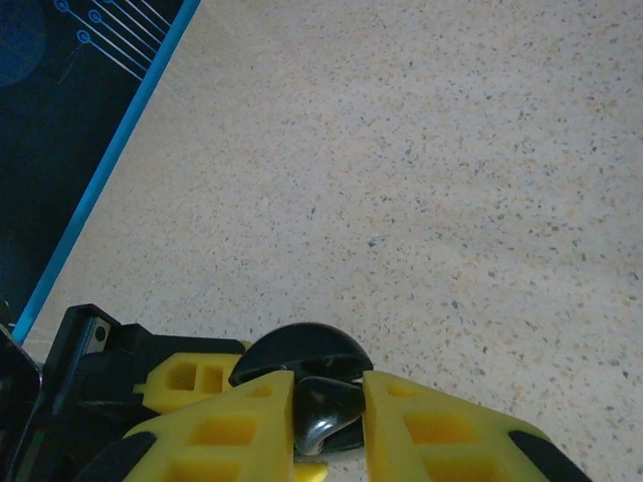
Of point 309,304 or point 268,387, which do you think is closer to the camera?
point 268,387

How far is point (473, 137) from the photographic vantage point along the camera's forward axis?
25.9cm

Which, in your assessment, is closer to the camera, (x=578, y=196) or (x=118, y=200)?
(x=578, y=196)

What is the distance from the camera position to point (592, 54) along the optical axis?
23.5cm

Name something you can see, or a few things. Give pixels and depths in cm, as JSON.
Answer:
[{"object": "blue side wall", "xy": [125, 129], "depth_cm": 62.4}, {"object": "case lid", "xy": [301, 351], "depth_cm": 11.9}]

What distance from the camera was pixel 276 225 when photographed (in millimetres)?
331

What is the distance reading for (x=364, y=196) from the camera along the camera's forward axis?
0.29 meters

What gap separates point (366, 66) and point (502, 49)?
0.12 m

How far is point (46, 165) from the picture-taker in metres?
0.57

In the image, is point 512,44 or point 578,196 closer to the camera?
point 578,196

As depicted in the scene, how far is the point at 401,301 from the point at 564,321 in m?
0.09

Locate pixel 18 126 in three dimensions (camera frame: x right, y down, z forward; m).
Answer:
(-0.424, -0.166, 0.542)

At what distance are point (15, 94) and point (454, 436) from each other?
0.69m

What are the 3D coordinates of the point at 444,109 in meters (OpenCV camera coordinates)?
(0.087, -0.097, 0.280)

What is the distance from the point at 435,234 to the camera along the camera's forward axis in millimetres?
249

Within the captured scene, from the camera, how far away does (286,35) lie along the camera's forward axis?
436 millimetres

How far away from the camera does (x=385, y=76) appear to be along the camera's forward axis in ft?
1.07

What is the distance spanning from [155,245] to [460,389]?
344 millimetres
